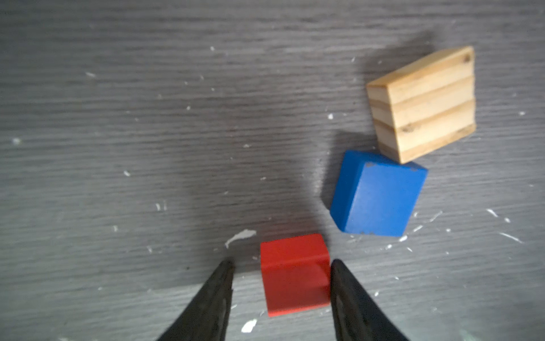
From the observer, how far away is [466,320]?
13.5 cm

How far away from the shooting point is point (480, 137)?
3.51 inches

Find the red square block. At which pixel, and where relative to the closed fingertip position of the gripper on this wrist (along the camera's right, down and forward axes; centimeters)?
(294, 277), offset (0.8, -0.3, -0.9)

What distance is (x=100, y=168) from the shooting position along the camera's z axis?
7.4cm

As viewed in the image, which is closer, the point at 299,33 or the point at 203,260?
the point at 299,33

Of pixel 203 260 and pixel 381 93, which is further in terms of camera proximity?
pixel 203 260

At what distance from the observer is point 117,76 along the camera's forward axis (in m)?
0.065

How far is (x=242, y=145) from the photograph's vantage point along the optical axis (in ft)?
0.254

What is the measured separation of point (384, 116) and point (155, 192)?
9.6 cm

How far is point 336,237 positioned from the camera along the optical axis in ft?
0.322

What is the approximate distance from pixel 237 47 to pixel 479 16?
92mm

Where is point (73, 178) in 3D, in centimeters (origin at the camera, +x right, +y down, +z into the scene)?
(-8.0, 0.6, 7.4)

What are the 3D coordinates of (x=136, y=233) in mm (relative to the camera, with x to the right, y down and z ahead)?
(-64, 29, 85)

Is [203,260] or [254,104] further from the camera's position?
[203,260]

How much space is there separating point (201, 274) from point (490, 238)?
165mm

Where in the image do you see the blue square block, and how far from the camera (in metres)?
[375,195], 0.075 metres

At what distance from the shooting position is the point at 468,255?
11.4 centimetres

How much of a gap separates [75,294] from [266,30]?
0.140 meters

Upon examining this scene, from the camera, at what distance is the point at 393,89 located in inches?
2.48
